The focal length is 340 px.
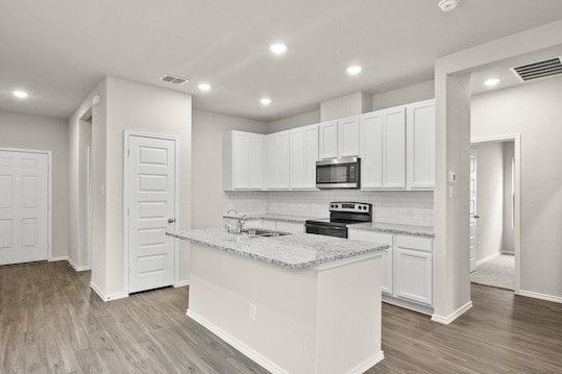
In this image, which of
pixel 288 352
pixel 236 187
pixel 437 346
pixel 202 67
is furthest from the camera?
pixel 236 187

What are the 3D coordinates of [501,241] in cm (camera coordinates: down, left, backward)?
(115, -465, -705)

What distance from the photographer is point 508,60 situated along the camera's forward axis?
3070 millimetres

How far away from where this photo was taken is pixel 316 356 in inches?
85.5

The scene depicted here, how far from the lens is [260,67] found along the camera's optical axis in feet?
12.7

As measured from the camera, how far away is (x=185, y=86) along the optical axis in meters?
4.55

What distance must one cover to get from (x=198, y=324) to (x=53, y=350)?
1.22 m

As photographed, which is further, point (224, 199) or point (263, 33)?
point (224, 199)

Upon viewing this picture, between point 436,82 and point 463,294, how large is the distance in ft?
7.73

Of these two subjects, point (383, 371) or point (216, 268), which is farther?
point (216, 268)

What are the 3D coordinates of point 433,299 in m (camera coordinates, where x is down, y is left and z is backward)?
(1.20, -1.62, -3.56)

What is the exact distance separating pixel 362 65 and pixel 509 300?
341 centimetres

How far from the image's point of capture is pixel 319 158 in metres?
5.18

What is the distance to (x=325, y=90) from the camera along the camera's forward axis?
472 cm

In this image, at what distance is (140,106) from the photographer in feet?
14.4

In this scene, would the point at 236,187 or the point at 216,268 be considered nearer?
the point at 216,268

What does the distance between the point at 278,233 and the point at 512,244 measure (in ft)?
20.4

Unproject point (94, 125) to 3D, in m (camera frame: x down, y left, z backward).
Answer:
(-0.84, 2.56, -4.61)

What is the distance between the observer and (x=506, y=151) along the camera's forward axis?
23.0ft

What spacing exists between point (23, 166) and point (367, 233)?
624cm

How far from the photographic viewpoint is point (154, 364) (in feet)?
8.55

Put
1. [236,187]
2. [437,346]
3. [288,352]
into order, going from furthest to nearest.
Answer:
[236,187], [437,346], [288,352]

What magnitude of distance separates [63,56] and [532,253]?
19.8ft
